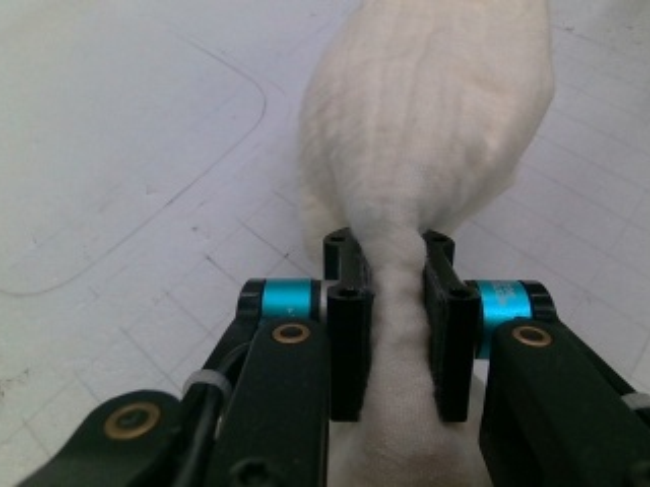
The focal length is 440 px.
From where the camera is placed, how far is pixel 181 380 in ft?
0.488

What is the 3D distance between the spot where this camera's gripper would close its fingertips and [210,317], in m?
0.075

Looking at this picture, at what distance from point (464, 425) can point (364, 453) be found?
1.9 cm

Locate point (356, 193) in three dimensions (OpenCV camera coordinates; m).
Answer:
(0.008, -0.013, 0.113)

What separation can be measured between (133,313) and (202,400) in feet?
0.371

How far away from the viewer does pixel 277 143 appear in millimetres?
200

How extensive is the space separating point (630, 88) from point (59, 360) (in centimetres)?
27.1

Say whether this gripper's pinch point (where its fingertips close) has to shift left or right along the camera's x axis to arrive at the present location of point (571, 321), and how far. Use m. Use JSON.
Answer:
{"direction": "right", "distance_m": 0.072}

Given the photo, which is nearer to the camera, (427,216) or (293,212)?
(427,216)

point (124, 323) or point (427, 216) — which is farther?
point (124, 323)

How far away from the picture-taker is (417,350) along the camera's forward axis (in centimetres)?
8.6

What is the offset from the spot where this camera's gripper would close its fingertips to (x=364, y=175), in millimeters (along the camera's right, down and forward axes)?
(-4, -25, 0)

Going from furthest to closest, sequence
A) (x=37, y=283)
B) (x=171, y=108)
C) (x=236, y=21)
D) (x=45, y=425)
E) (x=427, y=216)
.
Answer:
1. (x=236, y=21)
2. (x=171, y=108)
3. (x=37, y=283)
4. (x=45, y=425)
5. (x=427, y=216)

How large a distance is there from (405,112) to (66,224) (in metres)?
0.148

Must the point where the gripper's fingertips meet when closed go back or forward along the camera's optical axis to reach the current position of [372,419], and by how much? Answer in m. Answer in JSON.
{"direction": "back", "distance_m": 0.031}

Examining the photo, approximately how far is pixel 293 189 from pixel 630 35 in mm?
200

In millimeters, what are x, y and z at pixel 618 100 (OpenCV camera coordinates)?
(139, -68, 203)

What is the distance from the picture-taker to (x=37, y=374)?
0.153m

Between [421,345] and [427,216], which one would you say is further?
[427,216]

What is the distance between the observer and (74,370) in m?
0.153

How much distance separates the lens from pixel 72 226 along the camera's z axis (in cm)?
18.4

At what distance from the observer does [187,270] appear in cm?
17.0

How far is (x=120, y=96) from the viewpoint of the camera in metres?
0.222

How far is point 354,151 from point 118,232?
113 mm

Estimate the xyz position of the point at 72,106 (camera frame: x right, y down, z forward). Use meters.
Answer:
(-0.125, -0.068, 0.221)

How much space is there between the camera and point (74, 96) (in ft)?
0.739

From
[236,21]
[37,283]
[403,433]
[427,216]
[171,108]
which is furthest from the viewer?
[236,21]
